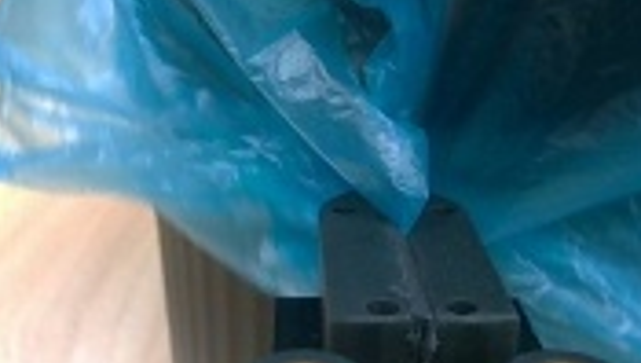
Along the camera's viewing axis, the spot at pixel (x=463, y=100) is 135mm out.
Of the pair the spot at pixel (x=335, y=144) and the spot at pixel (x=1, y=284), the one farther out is the spot at pixel (x=1, y=284).
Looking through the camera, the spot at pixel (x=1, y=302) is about 329mm away.
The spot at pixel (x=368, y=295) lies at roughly 87mm from the camera.
